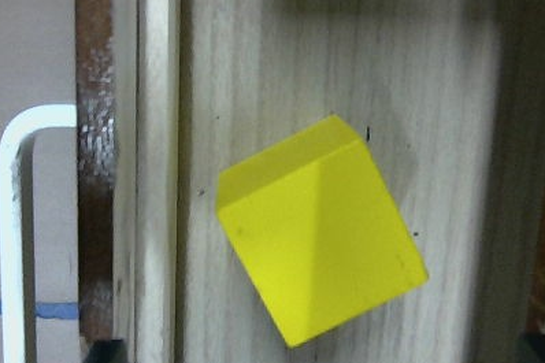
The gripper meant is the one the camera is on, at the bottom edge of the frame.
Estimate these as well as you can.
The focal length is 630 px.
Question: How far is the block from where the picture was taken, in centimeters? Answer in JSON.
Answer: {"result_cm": 20.0}

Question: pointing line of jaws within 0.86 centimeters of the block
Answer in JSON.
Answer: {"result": false}

